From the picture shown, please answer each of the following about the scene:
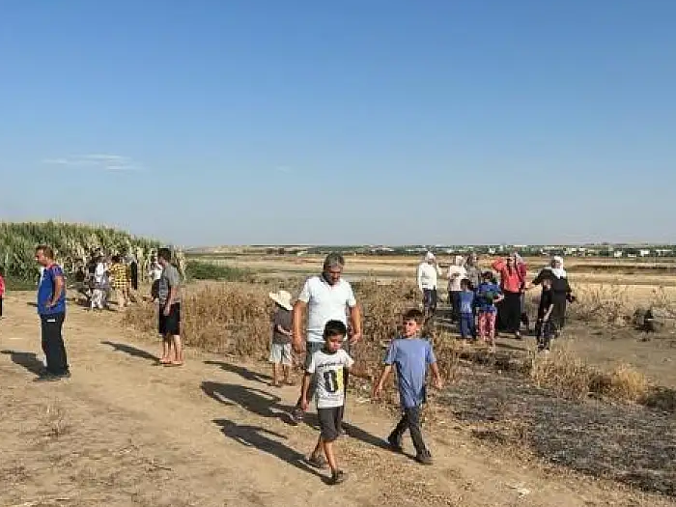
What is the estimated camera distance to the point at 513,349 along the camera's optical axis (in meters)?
15.0

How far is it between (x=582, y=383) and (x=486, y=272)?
17.6 ft

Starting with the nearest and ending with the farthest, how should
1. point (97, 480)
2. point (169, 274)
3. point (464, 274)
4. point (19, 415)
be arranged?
point (97, 480) → point (19, 415) → point (169, 274) → point (464, 274)

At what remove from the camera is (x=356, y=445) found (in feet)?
24.7

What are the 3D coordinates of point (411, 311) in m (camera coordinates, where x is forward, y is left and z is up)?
(7.21, -0.75, -0.59)

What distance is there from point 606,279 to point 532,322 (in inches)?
1346

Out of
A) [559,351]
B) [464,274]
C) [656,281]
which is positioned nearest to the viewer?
[559,351]

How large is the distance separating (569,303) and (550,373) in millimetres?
11711

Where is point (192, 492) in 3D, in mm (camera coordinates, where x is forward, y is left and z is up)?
(6050, 1208, -1995)

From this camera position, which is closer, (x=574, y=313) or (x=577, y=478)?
(x=577, y=478)

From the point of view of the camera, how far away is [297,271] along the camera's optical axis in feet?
193

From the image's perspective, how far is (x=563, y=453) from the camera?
7.56 m

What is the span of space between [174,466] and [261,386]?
12.6 ft

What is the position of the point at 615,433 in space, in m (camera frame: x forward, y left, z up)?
(8.49, -3.38, -2.19)

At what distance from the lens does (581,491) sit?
643 cm

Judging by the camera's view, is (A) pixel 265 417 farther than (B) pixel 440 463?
Yes

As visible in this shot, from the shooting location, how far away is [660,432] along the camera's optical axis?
8639mm

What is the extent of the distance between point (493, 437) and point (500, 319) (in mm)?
9304

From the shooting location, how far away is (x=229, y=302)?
59.5ft

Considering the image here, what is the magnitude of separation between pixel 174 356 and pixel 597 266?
7028cm

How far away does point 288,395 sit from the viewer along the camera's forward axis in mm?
9903

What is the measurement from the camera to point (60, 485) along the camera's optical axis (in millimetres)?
6113

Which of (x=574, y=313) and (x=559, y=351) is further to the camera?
(x=574, y=313)
